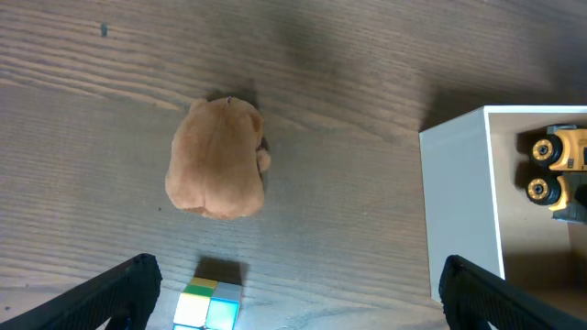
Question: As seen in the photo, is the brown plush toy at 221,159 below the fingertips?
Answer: Nope.

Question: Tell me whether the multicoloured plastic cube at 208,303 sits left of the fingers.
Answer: Yep.

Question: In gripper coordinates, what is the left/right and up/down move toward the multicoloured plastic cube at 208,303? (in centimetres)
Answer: 7.5 centimetres left, then 14.6 centimetres down.

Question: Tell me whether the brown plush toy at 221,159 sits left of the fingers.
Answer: Yep.

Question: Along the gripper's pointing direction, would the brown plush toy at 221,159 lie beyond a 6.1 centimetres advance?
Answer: Yep.

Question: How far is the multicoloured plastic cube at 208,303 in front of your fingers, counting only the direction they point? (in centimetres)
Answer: Approximately 10.5 centimetres.

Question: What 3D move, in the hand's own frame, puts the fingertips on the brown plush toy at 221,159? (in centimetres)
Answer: 5.8 centimetres left, then 2.6 centimetres down, then 14.1 centimetres forward.

